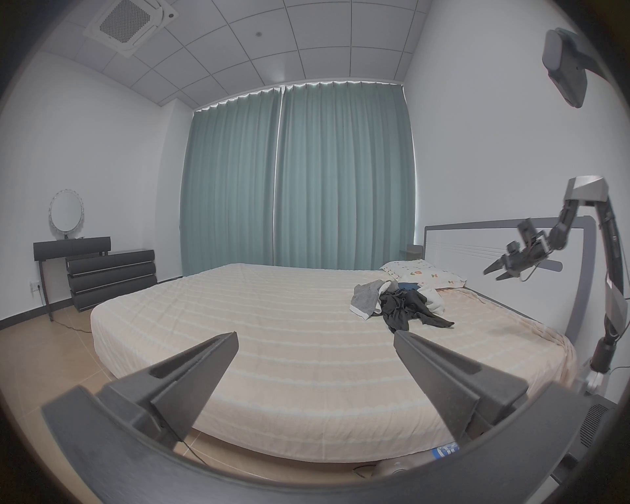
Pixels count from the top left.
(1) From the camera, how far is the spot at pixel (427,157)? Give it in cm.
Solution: Around 141.9 cm
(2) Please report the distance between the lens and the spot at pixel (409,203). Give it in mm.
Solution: Around 1824 mm
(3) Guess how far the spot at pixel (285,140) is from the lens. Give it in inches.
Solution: Around 75.8 in
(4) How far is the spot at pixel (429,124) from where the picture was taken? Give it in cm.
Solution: Around 125.3 cm
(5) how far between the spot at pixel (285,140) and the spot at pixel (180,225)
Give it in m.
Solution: Around 2.062 m
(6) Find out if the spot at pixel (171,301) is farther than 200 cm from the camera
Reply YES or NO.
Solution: NO
